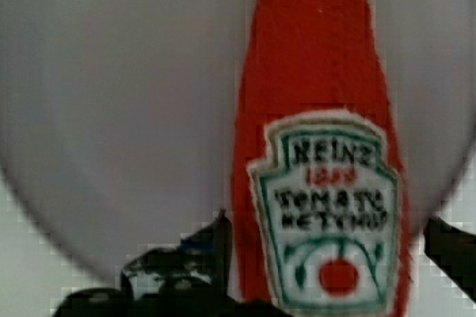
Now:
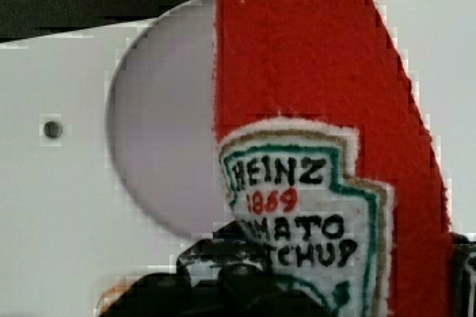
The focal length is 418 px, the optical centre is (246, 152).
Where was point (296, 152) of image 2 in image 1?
moved
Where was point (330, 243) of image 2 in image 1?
moved
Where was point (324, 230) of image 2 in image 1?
moved
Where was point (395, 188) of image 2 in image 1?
moved
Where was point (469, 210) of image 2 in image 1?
out of view
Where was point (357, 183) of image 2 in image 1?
moved
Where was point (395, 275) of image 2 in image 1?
moved
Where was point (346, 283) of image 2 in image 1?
moved
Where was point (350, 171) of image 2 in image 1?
moved
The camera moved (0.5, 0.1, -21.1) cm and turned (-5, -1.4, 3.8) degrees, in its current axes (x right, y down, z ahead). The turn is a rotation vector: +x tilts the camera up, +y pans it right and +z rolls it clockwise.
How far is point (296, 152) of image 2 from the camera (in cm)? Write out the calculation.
Same point in image 1: it moved, so can't triangulate
Estimated depth ≈ 12.8 cm
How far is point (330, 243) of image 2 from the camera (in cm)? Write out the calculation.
Same point in image 1: it moved, so can't triangulate
Estimated depth ≈ 12.6 cm
